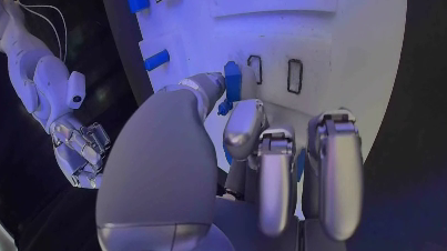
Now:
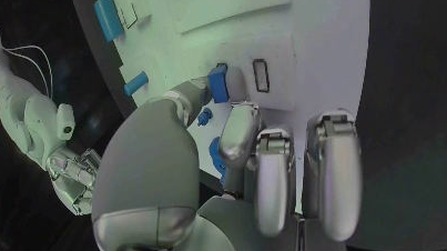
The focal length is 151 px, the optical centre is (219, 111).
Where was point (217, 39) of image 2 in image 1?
[254, 31]
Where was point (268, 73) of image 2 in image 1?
[302, 75]
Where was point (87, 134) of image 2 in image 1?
[93, 105]
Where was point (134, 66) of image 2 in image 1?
[156, 42]
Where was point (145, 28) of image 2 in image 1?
[175, 6]
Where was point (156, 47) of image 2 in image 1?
[184, 27]
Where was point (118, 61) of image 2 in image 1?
[138, 36]
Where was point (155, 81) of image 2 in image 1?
[177, 62]
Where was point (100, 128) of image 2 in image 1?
[107, 100]
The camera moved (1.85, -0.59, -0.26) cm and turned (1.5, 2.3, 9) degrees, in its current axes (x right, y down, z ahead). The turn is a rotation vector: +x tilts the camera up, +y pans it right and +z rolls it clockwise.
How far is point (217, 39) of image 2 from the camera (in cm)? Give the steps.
In image 1: (254, 31)
Lens distortion: too large to triangulate
Depth: about 13.0 cm
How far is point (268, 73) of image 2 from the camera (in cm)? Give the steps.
In image 1: (302, 75)
Lens distortion: too large to triangulate
Depth: about 11.3 cm
